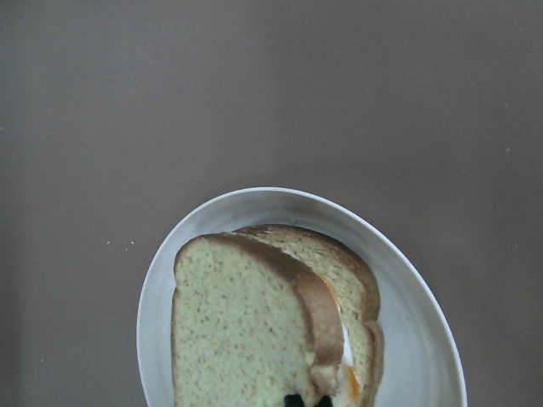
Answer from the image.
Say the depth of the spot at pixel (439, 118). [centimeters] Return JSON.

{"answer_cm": 19.6}

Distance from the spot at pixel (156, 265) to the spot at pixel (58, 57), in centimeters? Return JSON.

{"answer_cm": 22.5}

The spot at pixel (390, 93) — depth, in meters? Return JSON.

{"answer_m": 0.207}

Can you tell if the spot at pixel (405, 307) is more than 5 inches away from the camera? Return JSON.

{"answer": true}

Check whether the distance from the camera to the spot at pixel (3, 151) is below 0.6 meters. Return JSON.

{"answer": true}

